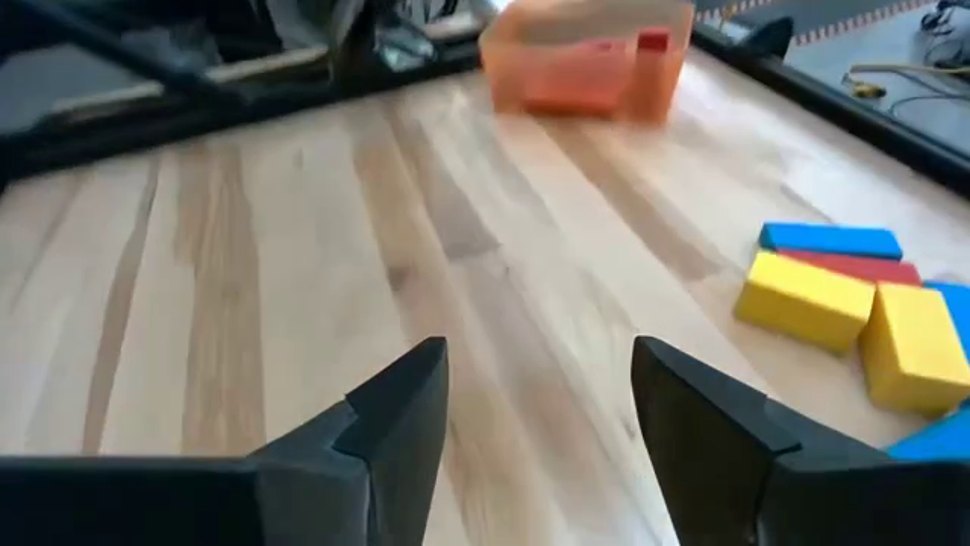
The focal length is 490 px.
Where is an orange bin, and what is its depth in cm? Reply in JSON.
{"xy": [581, 55], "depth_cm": 43.5}
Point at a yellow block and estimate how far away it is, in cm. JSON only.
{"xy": [804, 301], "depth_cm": 26.4}
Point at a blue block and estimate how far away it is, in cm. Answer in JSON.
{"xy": [860, 241], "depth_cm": 30.8}
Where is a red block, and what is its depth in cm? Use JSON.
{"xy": [873, 270], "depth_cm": 29.2}
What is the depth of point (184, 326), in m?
0.326
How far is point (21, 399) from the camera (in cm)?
29.5
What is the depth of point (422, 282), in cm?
33.6
